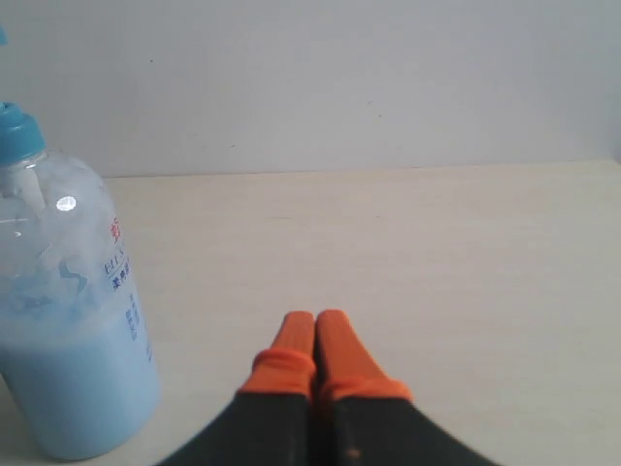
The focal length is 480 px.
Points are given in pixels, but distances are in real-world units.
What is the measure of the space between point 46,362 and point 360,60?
1.582 ft

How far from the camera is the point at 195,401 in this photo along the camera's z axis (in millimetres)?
341

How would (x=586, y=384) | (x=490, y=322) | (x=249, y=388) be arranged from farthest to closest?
(x=490, y=322) > (x=586, y=384) > (x=249, y=388)

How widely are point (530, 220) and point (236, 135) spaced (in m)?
0.38

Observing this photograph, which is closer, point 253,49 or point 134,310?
point 134,310

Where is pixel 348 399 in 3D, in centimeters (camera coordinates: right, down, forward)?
(0.7, 3.0, 7.8)

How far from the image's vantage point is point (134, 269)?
0.48 meters

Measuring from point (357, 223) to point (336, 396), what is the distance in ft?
1.54

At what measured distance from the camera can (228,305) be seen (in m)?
0.43

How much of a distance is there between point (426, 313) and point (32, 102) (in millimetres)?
560

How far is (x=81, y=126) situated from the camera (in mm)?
648

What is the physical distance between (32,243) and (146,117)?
440 millimetres

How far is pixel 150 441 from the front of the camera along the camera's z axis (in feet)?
1.03

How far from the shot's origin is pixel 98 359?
10.89 inches

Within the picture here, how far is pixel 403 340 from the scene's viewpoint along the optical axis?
38.6 cm

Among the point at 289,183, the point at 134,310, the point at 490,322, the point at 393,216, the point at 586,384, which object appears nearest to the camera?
the point at 134,310

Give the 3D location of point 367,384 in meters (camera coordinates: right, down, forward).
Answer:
(0.010, 0.029, 0.083)

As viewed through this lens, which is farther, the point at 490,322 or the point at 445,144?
the point at 445,144

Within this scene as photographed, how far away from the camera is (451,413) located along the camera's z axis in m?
0.33

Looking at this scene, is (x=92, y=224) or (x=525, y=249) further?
(x=525, y=249)

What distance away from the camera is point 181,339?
0.39 meters

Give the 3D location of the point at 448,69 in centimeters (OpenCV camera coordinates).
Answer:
(17.6, -18.3, 60.6)

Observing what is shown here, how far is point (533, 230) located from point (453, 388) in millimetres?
252
